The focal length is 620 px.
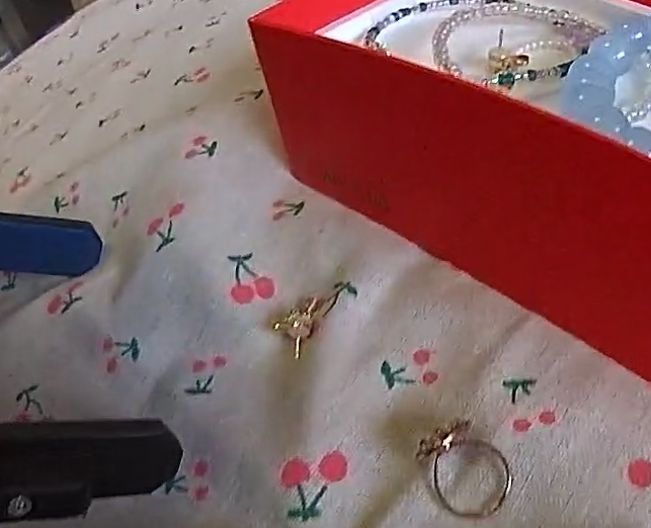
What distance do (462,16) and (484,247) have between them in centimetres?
8.0

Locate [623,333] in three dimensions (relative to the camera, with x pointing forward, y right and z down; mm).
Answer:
(119, 62, 13)

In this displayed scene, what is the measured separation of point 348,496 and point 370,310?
48mm

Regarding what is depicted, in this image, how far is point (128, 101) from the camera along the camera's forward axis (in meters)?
0.270

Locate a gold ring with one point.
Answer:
(467, 478)

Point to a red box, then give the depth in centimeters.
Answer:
(634, 254), 10.3 centimeters

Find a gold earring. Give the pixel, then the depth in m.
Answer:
(303, 317), 0.159 m

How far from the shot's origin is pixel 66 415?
0.159 meters

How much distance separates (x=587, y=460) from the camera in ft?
0.370

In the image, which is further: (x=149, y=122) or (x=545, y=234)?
(x=149, y=122)

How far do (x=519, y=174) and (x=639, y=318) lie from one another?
37 mm

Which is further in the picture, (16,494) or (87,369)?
(87,369)

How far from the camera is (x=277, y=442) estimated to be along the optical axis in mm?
137

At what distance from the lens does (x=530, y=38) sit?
6.42 inches

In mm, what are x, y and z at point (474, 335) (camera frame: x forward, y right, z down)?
(141, 34, 16)

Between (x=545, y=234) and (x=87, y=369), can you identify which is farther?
(x=87, y=369)

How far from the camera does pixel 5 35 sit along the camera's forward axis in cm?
237.9

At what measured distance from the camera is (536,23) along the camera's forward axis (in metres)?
0.168

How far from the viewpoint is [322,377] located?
5.71 inches

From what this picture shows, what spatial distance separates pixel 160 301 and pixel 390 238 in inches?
2.64
